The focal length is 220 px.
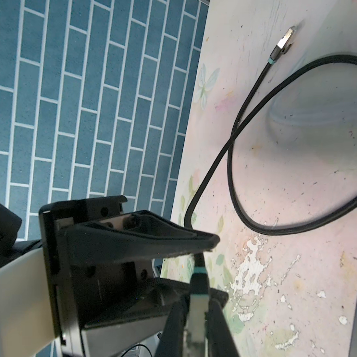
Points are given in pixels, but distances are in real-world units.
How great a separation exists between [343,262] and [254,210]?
0.12 meters

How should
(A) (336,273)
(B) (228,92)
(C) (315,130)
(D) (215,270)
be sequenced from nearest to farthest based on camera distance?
(A) (336,273) < (C) (315,130) < (D) (215,270) < (B) (228,92)

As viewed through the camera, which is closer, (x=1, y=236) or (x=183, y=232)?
(x=183, y=232)

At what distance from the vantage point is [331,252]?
190mm

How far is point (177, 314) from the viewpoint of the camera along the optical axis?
83 millimetres

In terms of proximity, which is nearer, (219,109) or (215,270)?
(215,270)

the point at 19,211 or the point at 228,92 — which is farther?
the point at 19,211

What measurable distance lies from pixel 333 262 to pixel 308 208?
5.3 centimetres

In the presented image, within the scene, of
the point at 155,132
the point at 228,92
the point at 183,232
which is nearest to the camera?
the point at 183,232

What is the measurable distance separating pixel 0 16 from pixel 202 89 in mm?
419

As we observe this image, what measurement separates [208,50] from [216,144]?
233 millimetres

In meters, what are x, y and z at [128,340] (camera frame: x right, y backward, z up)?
(-0.026, -0.115, -0.080)

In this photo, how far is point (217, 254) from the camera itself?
363 mm

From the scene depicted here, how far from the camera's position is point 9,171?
0.52m

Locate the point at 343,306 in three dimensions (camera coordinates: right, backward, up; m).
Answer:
(0.142, -0.174, -0.103)

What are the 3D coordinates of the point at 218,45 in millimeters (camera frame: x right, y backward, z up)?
(86, -462, 258)

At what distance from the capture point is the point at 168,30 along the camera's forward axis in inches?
22.80

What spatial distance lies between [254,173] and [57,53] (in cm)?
49.0

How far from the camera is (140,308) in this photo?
0.13 m

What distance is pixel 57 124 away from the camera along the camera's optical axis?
53.1 cm

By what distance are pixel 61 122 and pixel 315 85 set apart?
0.52 m

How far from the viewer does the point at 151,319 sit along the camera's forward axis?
119mm

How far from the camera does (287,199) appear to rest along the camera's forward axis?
0.24 metres
